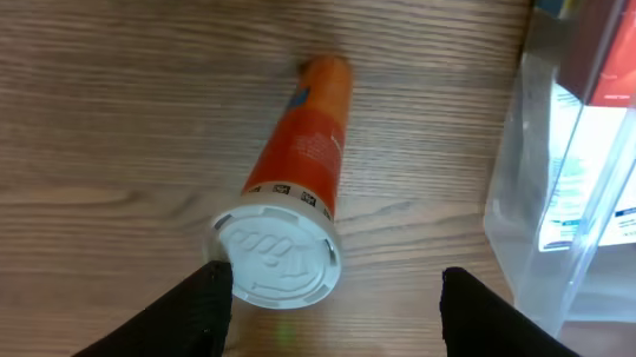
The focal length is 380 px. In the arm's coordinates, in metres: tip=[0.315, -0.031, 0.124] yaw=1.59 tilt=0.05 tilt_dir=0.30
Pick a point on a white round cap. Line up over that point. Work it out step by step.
White round cap: at (277, 235)
Going straight down, the gripper lands at: (331, 280)
Offset right in the image ~ -0.012 m
Offset up in the image ~ 0.014 m
Image right, in the arm's axes = (cos(yaw), sin(yaw)) = (cos(1.59), sin(1.59)) = (-0.019, 1.000)
Image up, in the arm's axes = (-sin(yaw), cos(yaw)) = (-1.000, -0.019)
Move = offset right * image right + offset up * image up = -0.012 * (-0.019, 1.000) + 0.014 * (-1.000, -0.019) = (-0.014, -0.012) m
New position = tip + move = (0.315, -0.031) + (-0.014, -0.012) = (0.301, -0.043) m
Distance to move = sqrt((-0.014)**2 + (-0.012)**2) = 0.018 m
Already lined up (within 0.02 m)? 0.018 < 0.02, so yes
